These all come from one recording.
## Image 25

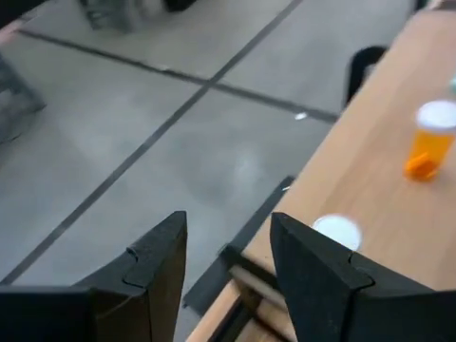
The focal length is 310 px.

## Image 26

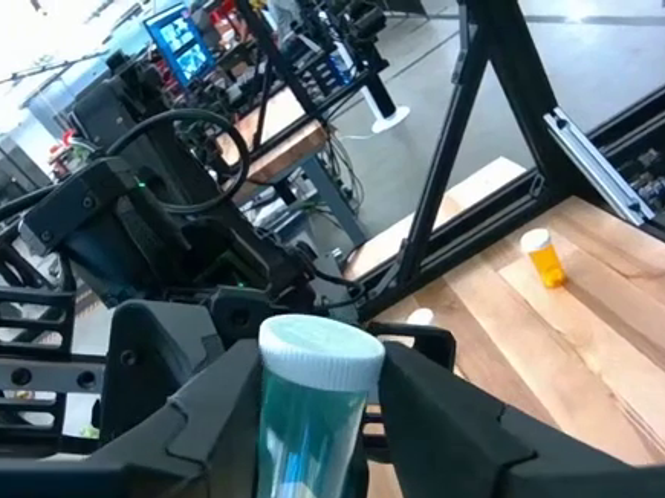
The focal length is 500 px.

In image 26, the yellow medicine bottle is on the right.
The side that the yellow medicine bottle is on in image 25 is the right.
